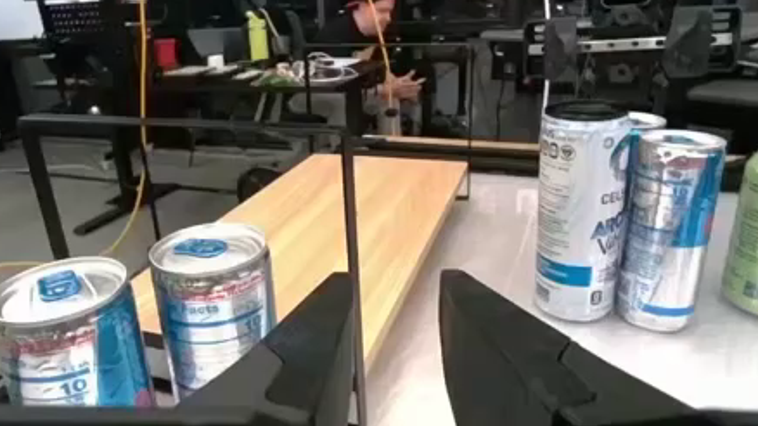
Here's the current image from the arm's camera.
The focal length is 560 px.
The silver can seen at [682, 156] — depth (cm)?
35.4 centimetres
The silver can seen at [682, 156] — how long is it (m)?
0.141 metres
